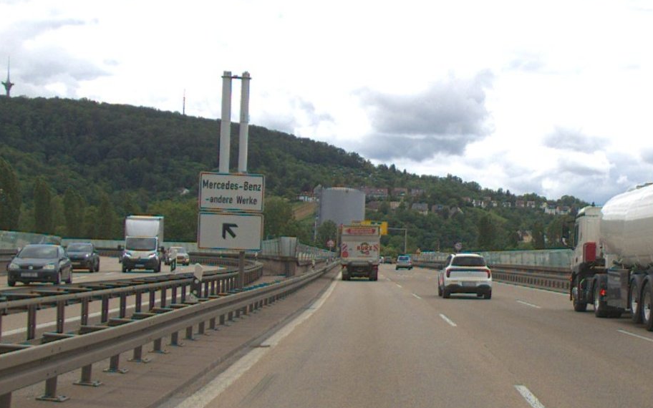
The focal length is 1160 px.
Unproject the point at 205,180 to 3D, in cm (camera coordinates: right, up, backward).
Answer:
(-297, 54, -2918)

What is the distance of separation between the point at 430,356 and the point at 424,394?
4.82 m

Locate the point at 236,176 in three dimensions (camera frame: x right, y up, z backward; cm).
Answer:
(-222, 65, -2917)

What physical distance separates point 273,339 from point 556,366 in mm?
6456

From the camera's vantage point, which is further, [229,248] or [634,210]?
[229,248]

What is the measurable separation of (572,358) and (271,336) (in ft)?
21.7

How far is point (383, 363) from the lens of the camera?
16603 mm

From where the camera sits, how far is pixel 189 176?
28968mm

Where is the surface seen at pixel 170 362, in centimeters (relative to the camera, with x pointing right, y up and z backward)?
(-205, -201, -1552)

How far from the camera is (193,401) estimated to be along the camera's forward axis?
1224 cm

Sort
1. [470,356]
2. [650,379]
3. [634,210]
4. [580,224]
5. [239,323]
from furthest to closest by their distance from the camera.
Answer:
1. [580,224]
2. [634,210]
3. [239,323]
4. [470,356]
5. [650,379]

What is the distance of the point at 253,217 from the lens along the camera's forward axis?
29.2m

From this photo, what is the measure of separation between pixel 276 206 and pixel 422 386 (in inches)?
615

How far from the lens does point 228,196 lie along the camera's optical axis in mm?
29148

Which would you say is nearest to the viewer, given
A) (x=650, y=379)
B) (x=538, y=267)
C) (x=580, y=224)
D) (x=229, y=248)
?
(x=650, y=379)

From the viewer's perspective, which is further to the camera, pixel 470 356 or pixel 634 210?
pixel 634 210

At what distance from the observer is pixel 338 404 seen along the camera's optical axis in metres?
12.2

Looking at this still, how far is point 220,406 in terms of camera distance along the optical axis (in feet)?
39.2

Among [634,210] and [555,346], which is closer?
[555,346]

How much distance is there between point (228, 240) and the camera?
2912 centimetres

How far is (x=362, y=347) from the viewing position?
19.4 m

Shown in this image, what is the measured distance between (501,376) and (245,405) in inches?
165

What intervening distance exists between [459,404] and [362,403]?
103 centimetres
